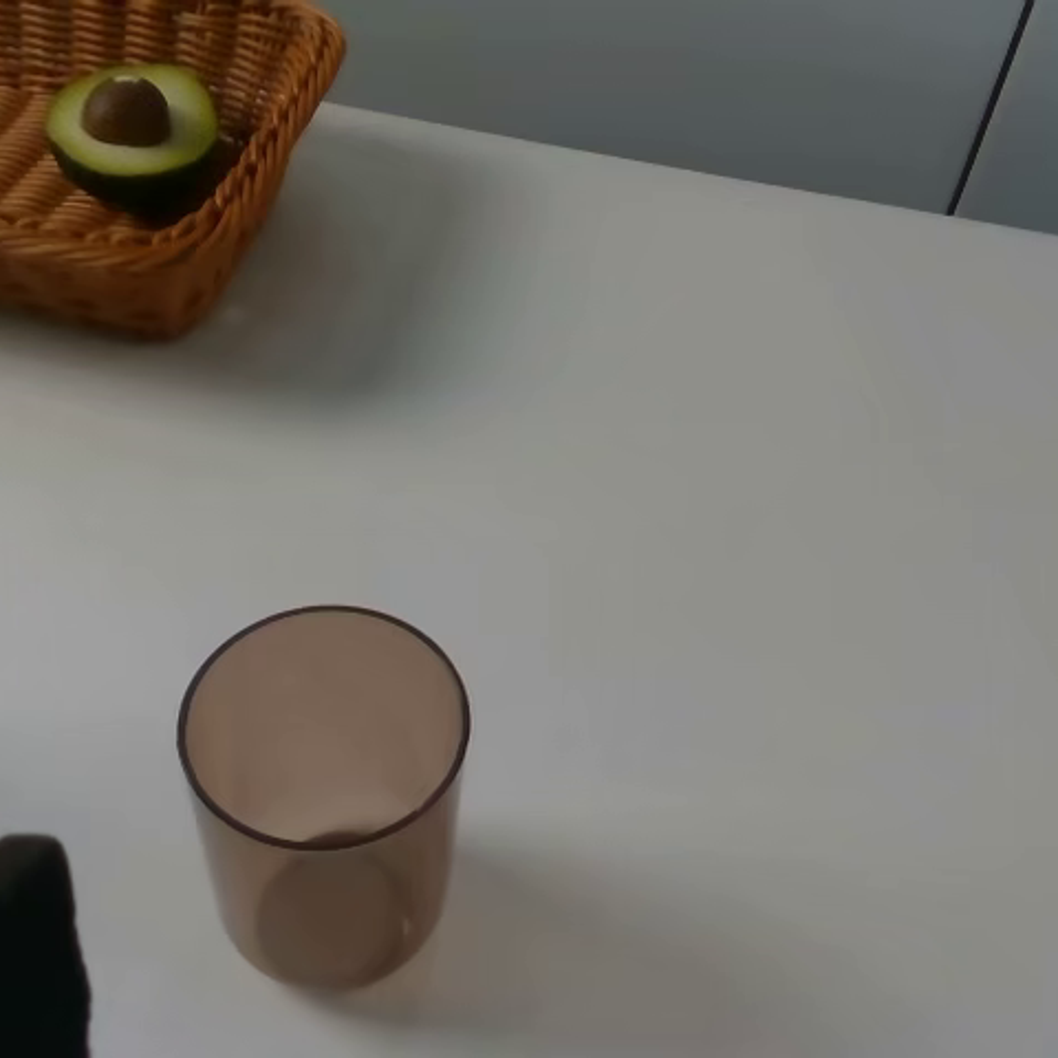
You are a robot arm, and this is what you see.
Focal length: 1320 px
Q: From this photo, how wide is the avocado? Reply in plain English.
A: To fit around the avocado, the fingers should spread 0.066 m.
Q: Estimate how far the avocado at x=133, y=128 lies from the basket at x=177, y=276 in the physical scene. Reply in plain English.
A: The 3D distance between the basket and the avocado comes to 0.092 m.
